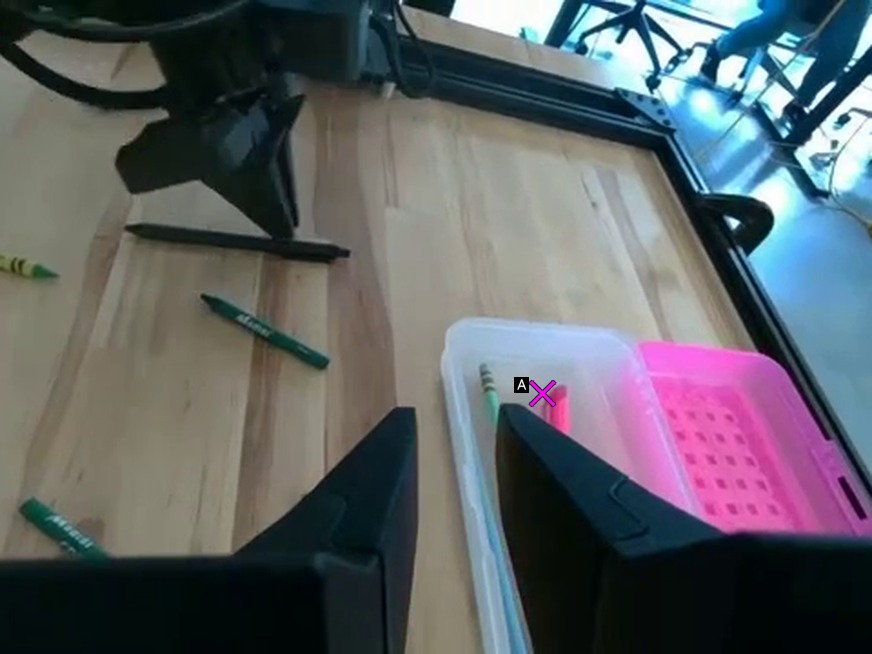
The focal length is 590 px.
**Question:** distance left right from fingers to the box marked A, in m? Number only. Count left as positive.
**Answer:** -0.084

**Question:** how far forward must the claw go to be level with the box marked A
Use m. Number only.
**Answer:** 0.255

